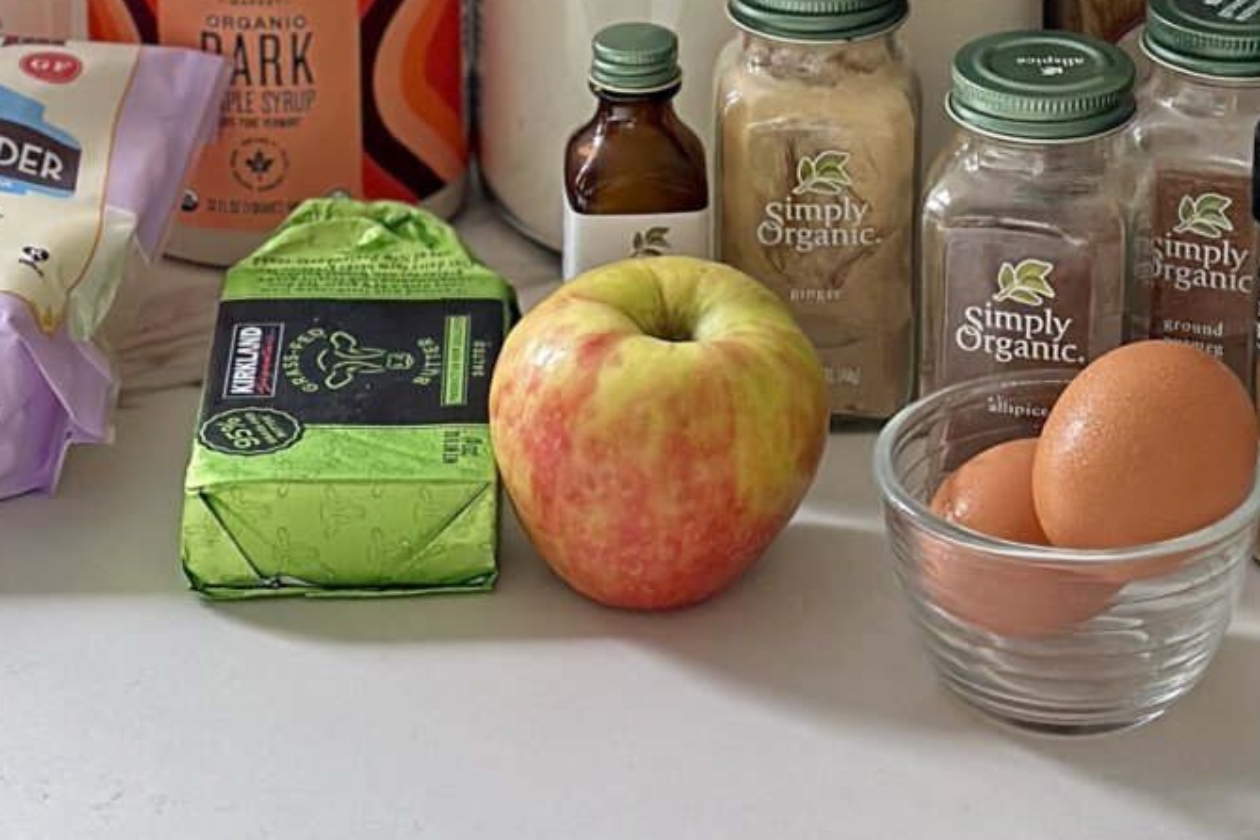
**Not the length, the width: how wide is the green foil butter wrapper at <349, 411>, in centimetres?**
7.2 centimetres

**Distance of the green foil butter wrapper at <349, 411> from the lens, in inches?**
40.0 inches

